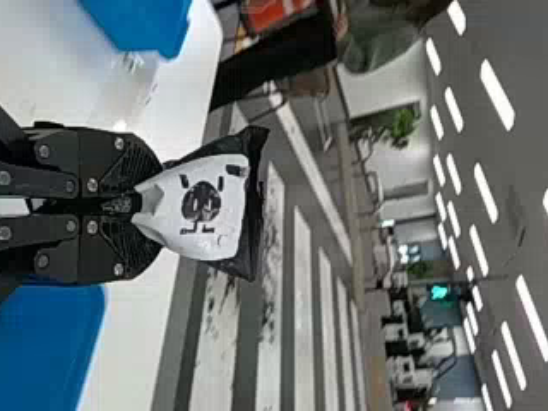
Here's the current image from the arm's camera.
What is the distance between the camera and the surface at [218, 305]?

2.11 m

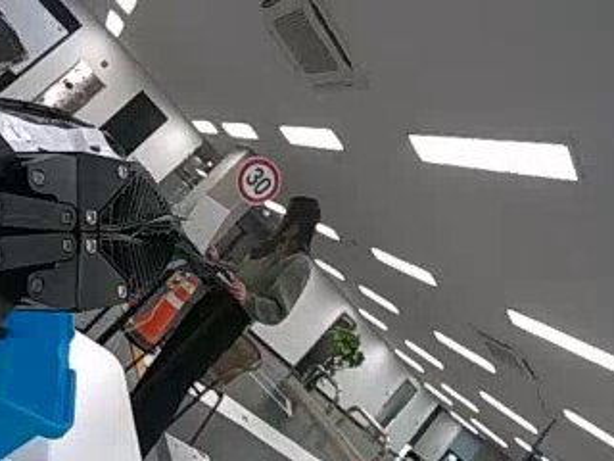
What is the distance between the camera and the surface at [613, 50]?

1.72 m

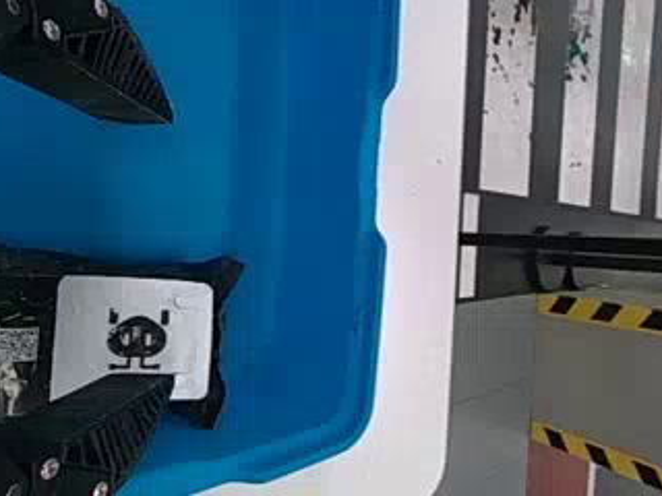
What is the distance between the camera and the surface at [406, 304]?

0.39 m

